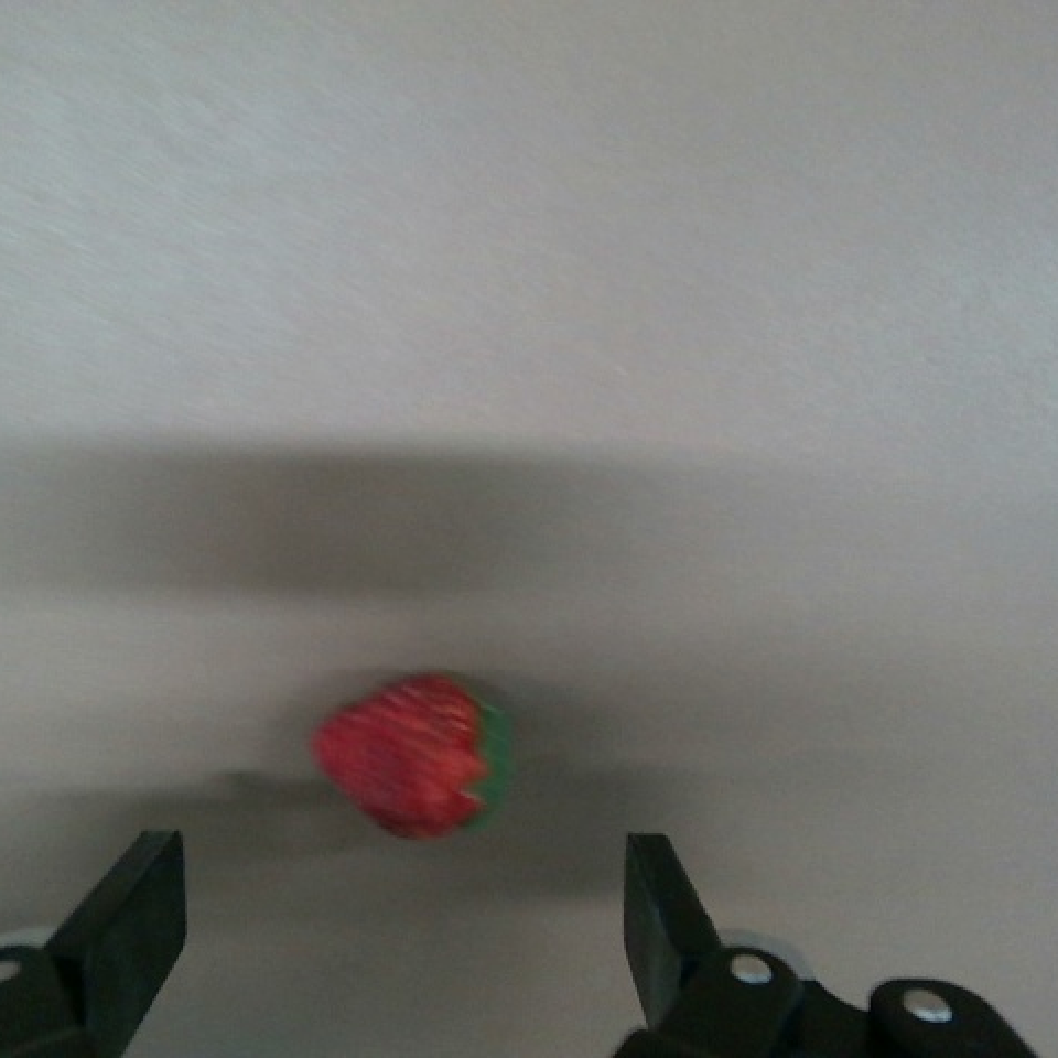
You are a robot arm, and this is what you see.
What is the distance between the camera and the strawberry (cm)?
17.1 centimetres
The strawberry — how wide is it in reality (cm)?
3.5 centimetres
